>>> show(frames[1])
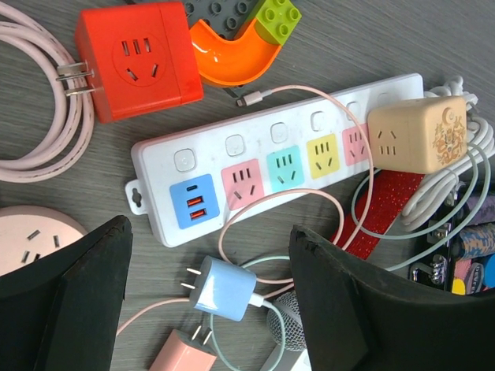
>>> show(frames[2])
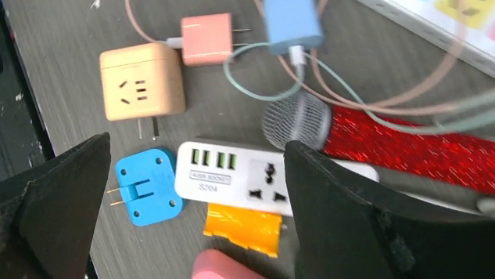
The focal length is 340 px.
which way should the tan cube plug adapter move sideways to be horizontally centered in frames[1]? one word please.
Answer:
left
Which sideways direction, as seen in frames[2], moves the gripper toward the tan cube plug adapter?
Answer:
left
